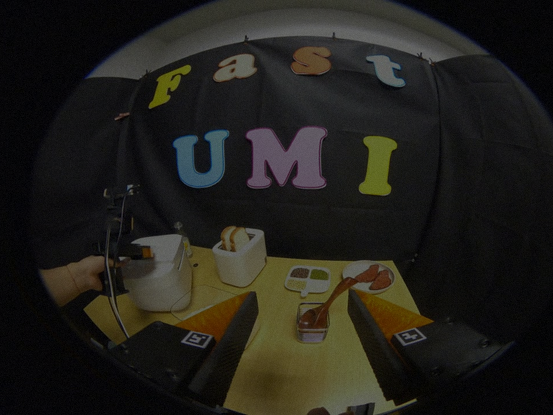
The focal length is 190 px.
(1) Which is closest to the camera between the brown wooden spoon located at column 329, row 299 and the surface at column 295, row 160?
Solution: the brown wooden spoon located at column 329, row 299
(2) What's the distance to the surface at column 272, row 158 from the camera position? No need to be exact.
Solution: 79 cm
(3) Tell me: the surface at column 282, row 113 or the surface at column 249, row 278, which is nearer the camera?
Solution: the surface at column 249, row 278
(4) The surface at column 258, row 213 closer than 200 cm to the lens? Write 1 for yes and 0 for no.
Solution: 1
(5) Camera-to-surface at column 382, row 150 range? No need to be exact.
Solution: 67 cm
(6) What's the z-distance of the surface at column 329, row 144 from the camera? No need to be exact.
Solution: 72 cm
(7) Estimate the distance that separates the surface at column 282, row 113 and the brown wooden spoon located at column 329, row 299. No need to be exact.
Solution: 80 cm
